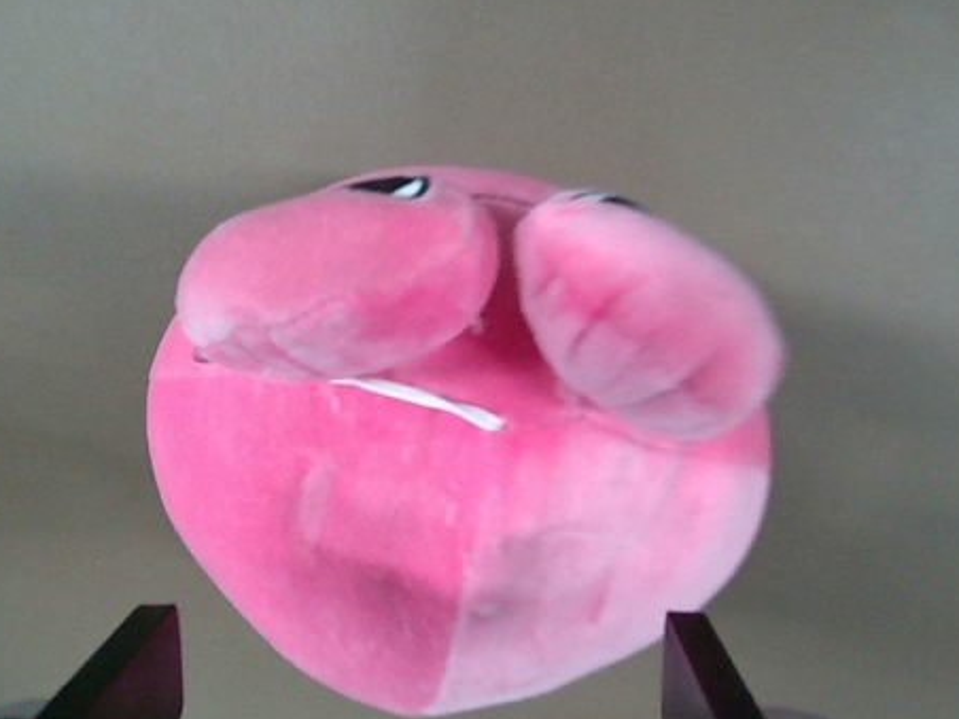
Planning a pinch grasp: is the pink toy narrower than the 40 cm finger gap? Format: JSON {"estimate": true}
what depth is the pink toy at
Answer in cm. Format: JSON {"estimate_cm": 17.4}
